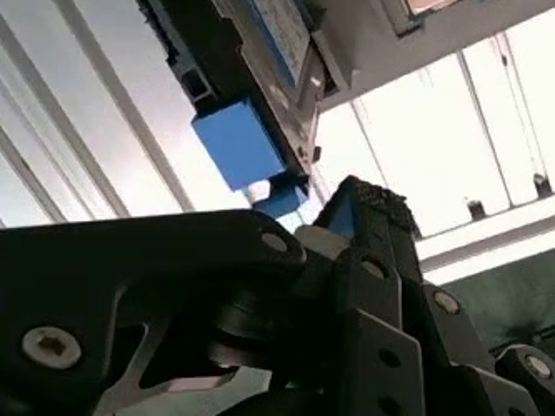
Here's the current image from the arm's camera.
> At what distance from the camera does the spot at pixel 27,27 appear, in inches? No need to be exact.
15 inches
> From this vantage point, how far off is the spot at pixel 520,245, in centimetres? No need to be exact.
39 centimetres
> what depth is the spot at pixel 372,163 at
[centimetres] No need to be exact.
38 centimetres
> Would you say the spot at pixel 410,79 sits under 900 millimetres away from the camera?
Yes
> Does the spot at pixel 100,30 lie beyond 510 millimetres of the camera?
No
